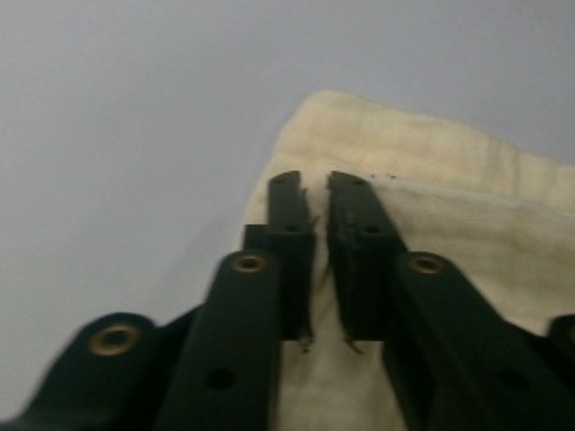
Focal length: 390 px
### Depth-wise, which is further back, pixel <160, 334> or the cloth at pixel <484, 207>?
cloth at pixel <484, 207>

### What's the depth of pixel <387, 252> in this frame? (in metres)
0.079

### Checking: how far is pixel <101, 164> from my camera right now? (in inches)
5.1

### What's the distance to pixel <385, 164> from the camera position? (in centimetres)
11.4

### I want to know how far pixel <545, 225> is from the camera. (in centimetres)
9.9

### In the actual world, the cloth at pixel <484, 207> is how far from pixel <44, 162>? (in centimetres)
13.6

